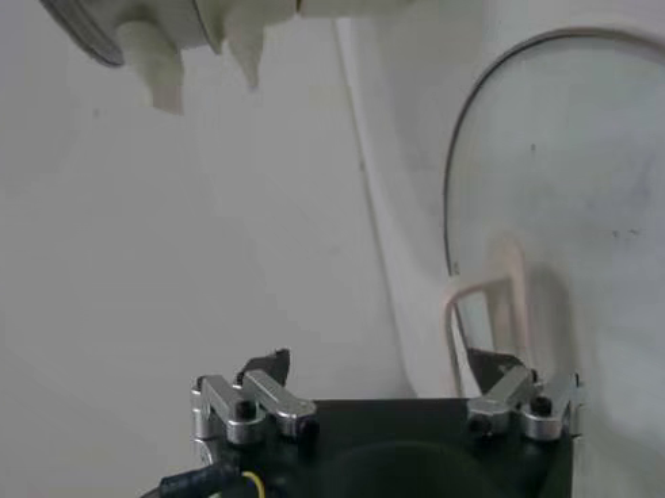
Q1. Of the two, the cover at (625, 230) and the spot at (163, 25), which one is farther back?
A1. The more distant is the spot at (163, 25).

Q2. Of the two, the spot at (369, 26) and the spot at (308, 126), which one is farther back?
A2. The more distant is the spot at (308, 126).

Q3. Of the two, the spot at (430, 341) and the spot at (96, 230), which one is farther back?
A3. The more distant is the spot at (96, 230).

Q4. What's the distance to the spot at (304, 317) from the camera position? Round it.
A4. I'd estimate 64 cm.

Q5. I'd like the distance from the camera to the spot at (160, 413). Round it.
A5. Estimated at 62 cm.

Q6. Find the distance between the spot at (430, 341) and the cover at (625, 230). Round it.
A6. It comes to 34 cm.

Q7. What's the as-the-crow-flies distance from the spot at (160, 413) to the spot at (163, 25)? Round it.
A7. 53 cm

